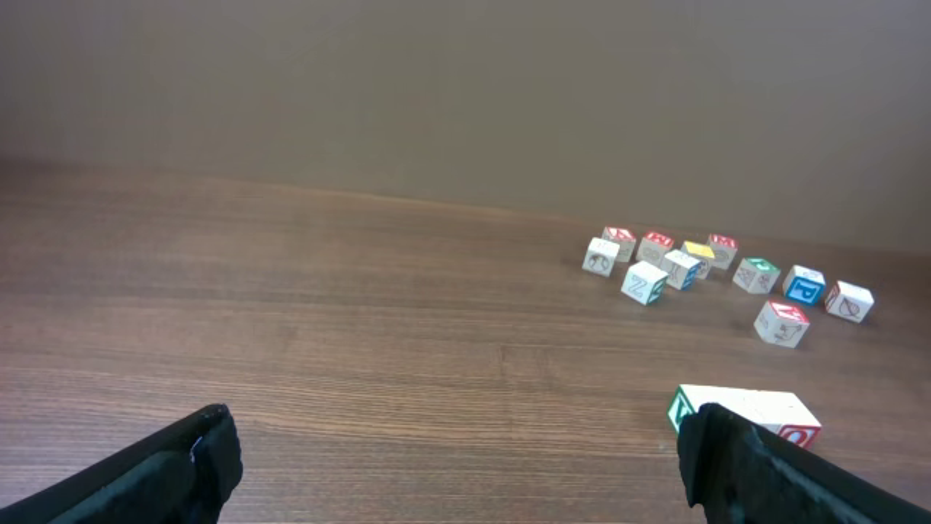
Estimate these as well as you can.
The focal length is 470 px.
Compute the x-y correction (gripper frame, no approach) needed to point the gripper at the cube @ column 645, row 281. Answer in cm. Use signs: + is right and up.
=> +17.7, -15.1
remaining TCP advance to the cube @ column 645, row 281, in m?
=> 0.342
